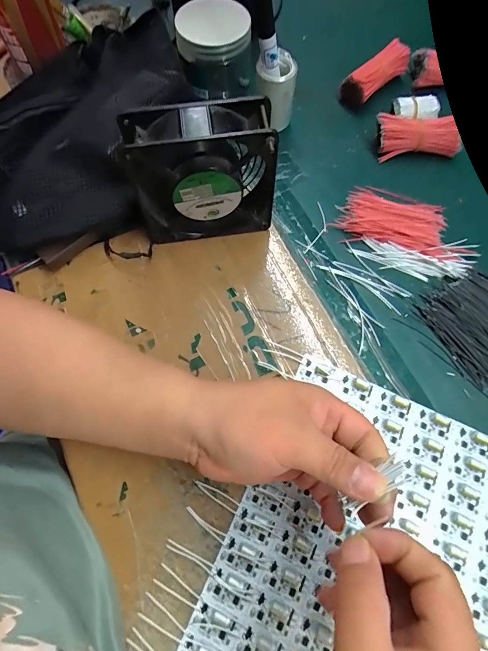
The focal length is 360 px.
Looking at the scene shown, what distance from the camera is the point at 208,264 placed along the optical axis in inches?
14.12

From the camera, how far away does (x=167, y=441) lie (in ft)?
0.772

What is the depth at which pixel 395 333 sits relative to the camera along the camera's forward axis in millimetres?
338

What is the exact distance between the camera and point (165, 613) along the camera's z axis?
26.2 cm

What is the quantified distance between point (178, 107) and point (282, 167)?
0.163m

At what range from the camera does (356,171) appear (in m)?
0.403

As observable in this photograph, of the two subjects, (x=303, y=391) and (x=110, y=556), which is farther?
(x=110, y=556)

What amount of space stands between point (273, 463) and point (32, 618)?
162mm

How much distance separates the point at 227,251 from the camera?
0.364m

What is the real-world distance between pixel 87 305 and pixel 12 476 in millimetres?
157

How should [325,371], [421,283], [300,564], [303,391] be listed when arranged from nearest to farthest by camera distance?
1. [303,391]
2. [300,564]
3. [325,371]
4. [421,283]

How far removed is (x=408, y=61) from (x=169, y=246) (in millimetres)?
360

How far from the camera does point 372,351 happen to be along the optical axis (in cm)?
33.2

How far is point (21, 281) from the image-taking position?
0.352 meters

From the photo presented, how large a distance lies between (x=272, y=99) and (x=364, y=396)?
0.317 metres

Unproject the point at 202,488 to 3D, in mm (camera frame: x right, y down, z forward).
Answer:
(-34, 131, 288)

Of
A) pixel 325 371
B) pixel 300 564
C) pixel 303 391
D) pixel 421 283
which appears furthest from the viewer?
pixel 421 283

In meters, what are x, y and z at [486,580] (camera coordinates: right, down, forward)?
(0.180, 0.189, 0.267)

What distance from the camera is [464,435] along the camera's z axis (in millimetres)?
303

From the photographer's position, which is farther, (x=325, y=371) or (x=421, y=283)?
(x=421, y=283)

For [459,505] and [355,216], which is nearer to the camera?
[459,505]

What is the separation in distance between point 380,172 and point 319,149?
2.89 inches

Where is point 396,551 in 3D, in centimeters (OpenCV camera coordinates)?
(7.9, 11.7, 18.6)
